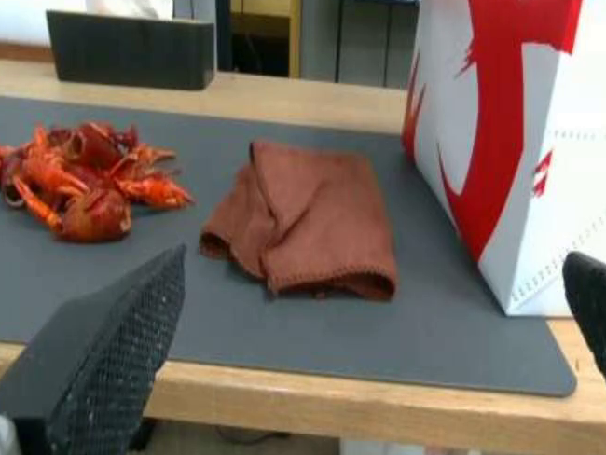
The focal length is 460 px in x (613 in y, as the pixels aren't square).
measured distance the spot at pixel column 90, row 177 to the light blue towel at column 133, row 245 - Not in the image
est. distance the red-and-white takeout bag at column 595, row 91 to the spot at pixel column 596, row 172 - 0.037m
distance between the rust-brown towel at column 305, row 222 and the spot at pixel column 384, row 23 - 2.383m
